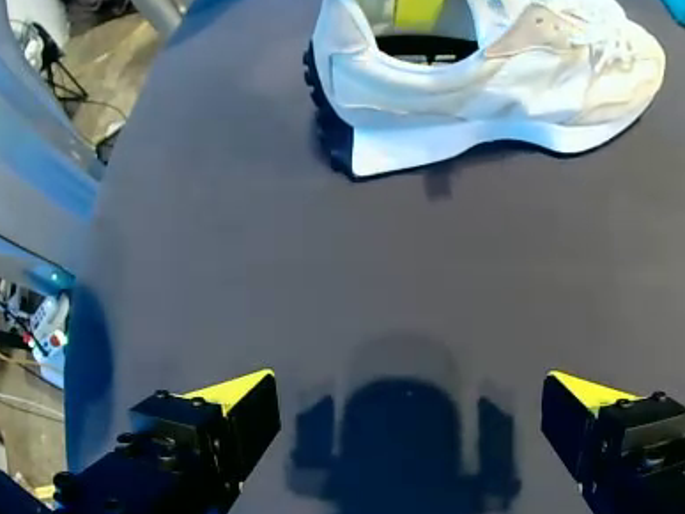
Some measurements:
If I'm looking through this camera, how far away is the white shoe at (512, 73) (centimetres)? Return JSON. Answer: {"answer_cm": 16}
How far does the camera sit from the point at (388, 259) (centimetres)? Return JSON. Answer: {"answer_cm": 23}
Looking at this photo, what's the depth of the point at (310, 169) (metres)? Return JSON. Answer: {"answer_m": 0.26}
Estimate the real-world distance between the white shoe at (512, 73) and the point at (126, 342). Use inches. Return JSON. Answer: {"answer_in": 12}
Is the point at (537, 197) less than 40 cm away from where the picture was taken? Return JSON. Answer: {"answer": true}
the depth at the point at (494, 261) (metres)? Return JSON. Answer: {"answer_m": 0.22}
